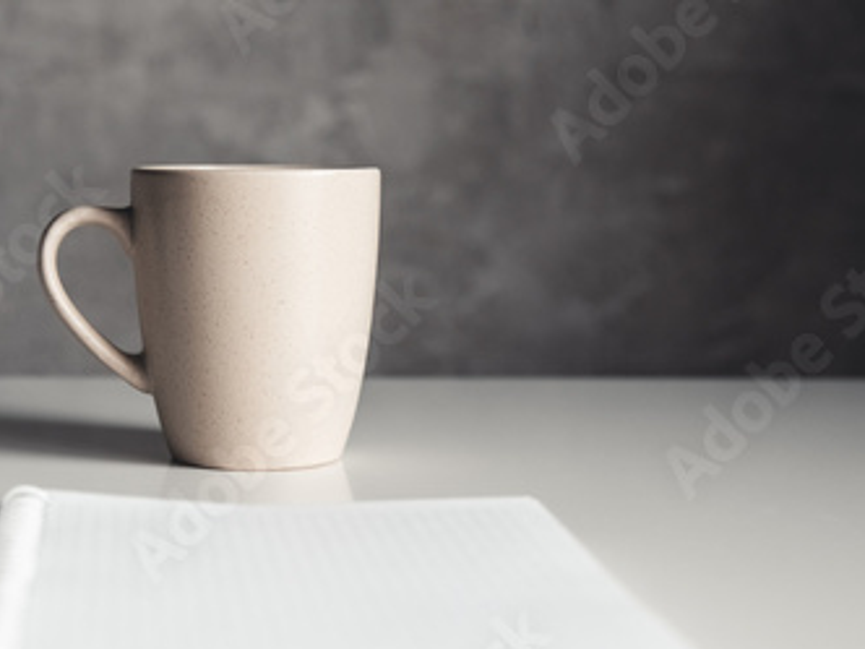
| the surface at column 553, row 97 compared to the mug rim, nearer | The mug rim. |
| nearer to lens (the beige ceramic mug seen at column 243, row 306 / the surface at column 837, row 269) | The beige ceramic mug seen at column 243, row 306. |
| less depth (the surface at column 517, row 235 vs the mug handle) | The mug handle. |
| the mug handle seen at column 71, row 308 to the beige ceramic mug seen at column 243, row 306 straight line | 3 inches. |
| viewer distance to the surface at column 788, row 334 | 43 inches. |
